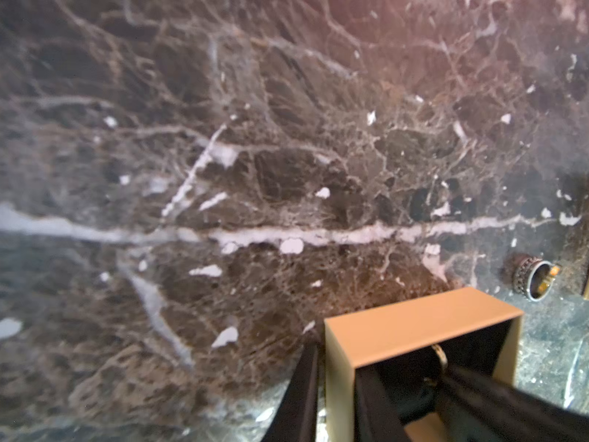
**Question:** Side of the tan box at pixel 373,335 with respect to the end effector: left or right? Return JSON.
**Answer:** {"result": "right"}

